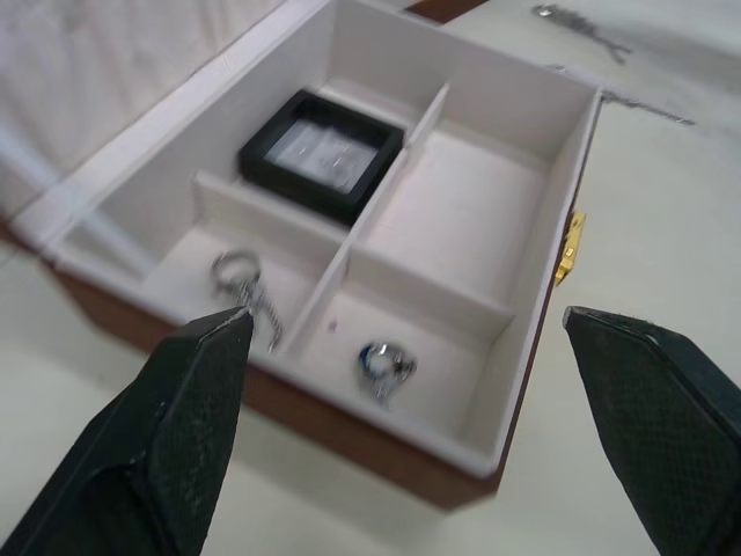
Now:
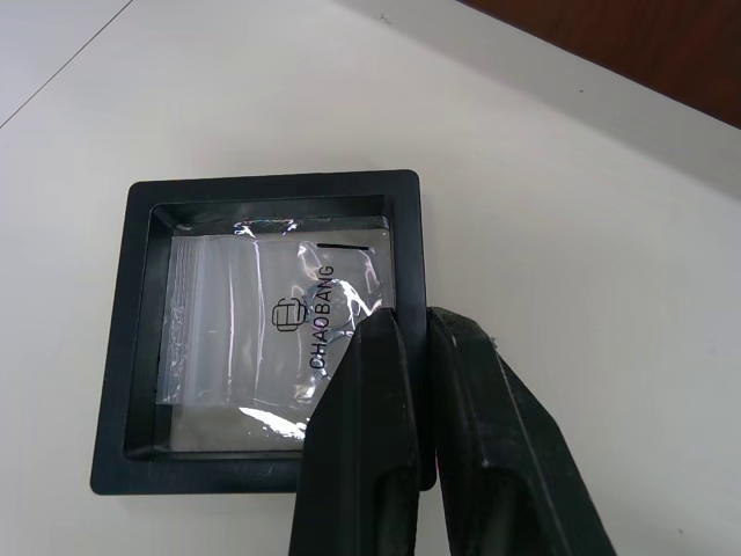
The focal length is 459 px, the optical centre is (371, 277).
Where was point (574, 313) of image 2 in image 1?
out of view
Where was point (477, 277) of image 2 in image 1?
out of view
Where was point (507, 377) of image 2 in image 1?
on the gripper
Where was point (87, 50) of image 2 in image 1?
out of view
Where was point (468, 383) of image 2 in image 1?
on the gripper
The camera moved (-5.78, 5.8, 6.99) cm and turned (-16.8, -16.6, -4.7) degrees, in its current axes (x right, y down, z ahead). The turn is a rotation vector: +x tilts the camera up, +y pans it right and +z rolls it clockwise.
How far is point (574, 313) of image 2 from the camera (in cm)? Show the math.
In image 1: out of view, so can't triangulate
Depth by eye ≈ 10.8 cm
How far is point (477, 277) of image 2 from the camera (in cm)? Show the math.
In image 1: out of view, so can't triangulate
Depth by eye ≈ 11.2 cm
